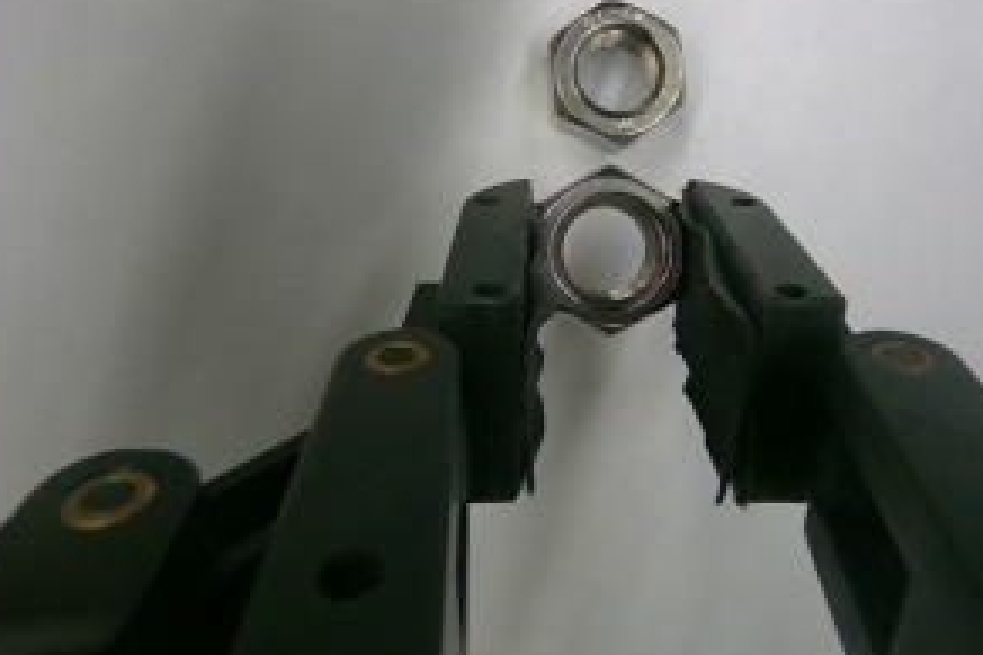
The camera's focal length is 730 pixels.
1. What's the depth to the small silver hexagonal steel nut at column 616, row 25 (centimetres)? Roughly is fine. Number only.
12
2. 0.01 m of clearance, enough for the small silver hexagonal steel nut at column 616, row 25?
No.
